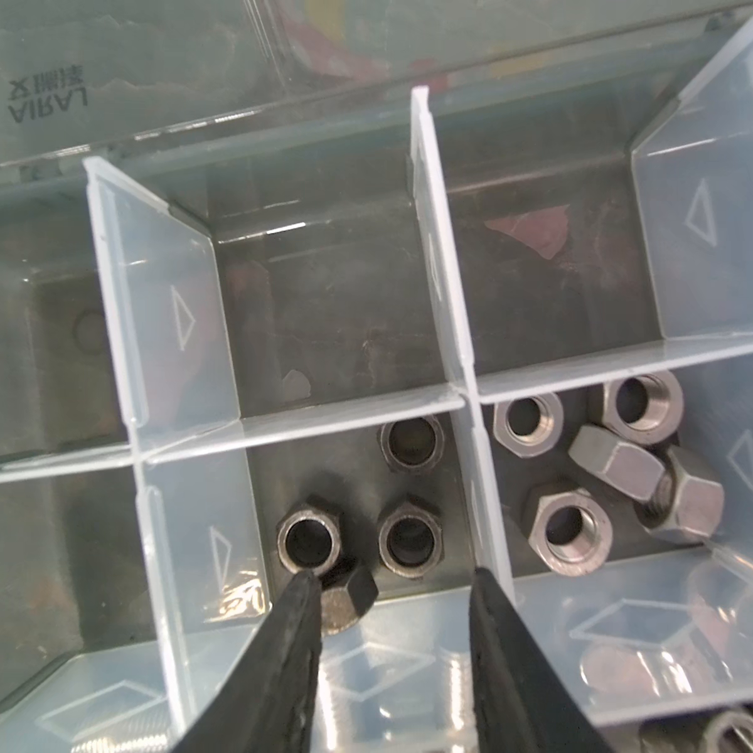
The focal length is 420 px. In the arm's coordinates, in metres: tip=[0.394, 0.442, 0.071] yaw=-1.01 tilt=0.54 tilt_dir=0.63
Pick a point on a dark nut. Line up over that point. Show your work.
Dark nut: at (407, 529)
Spot straight below the gripper: (396, 535)
Offset right in the image ~ 0.004 m
Offset up in the image ~ 0.000 m
Image right, in the arm's axes = (cos(yaw), sin(yaw)) = (cos(-1.01), sin(-1.01)) = (0.532, -0.847)
Image up, in the arm's axes = (-sin(yaw), cos(yaw)) = (0.847, 0.532)
Move = offset right * image right + offset up * image up = 0.004 * (0.532, -0.847) + 0.000 * (0.847, 0.532) = (0.002, -0.003) m
Target = tip + move = (0.394, 0.442) + (0.002, -0.003) = (0.396, 0.439) m
Length of the move = sqrt(0.002**2 + (-0.003)**2) = 0.004 m
Lined up before moving (within 0.02 m)? 0.004 < 0.02, so yes
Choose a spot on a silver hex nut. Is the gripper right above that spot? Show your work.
Silver hex nut: at (620, 464)
Spot straight below the gripper: (396, 535)
Offset right in the image ~ 0.063 m
Offset up in the image ~ 0.024 m
Image right, in the arm's axes = (cos(yaw), sin(yaw)) = (cos(-1.01), sin(-1.01)) = (0.532, -0.847)
Image up, in the arm's axes = (-sin(yaw), cos(yaw)) = (0.847, 0.532)
Move = offset right * image right + offset up * image up = 0.063 * (0.532, -0.847) + 0.024 * (0.847, 0.532) = (0.054, -0.041) m
Target = tip + move = (0.394, 0.442) + (0.054, -0.041) = (0.448, 0.401) m
Length of the move = sqrt(0.054**2 + (-0.041)**2) = 0.068 m
Lined up (within 0.02 m)? 0.068 >= 0.02, so no
